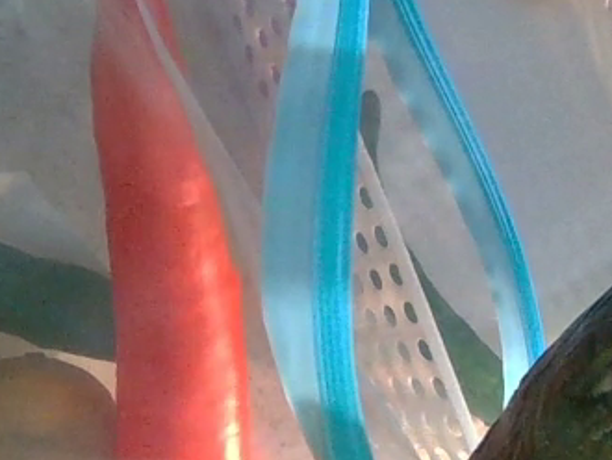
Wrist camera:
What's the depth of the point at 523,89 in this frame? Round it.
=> 0.39 m from the camera.
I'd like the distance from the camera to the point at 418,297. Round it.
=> Close to 0.25 m.
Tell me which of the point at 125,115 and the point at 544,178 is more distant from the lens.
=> The point at 544,178 is the farther one.
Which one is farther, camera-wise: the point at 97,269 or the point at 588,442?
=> It's the point at 97,269.
